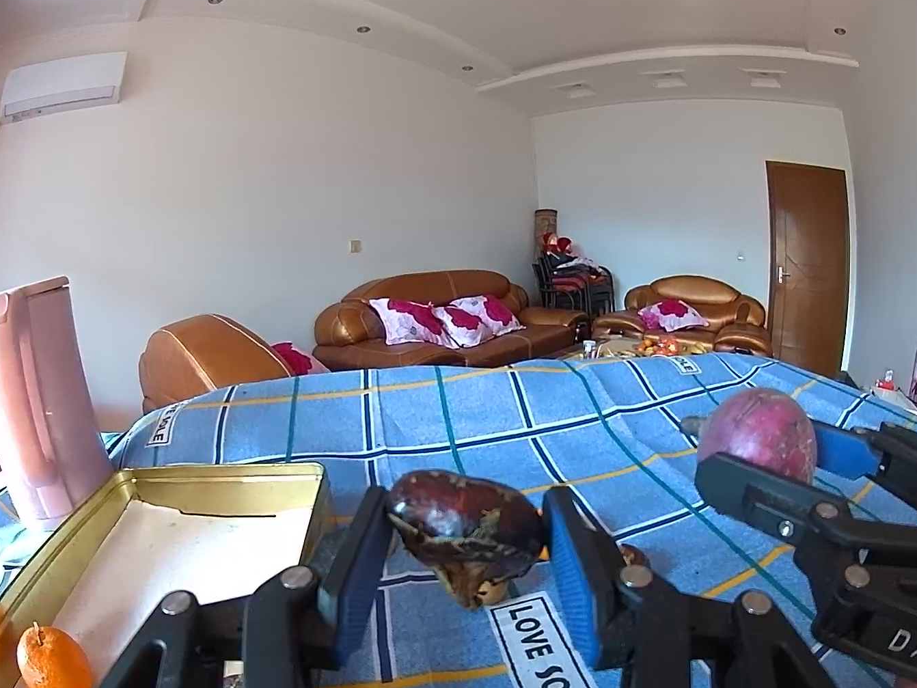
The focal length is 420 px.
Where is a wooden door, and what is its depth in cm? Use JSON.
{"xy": [807, 266], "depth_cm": 289.2}
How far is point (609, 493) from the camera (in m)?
0.320
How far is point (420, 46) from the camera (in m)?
2.518
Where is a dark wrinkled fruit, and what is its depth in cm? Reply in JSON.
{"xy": [462, 529], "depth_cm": 9.8}
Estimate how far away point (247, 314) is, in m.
2.294
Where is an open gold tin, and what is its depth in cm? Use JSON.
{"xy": [137, 478], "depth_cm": 26.5}
